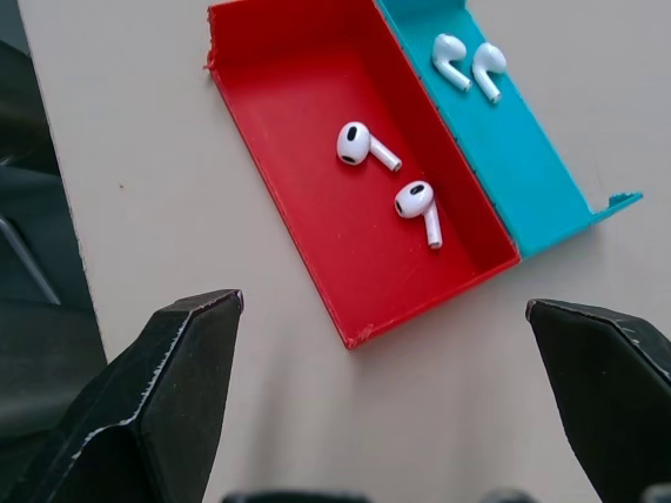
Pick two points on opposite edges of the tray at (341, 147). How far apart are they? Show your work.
Actual size ≈ 7.8 cm
Edges: (266, 185), (432, 102)
Size in pixels = √((432 - 266)² + (185 - 102)²) = 186 px
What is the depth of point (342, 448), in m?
0.18
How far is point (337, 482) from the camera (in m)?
0.17
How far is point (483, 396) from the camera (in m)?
0.19
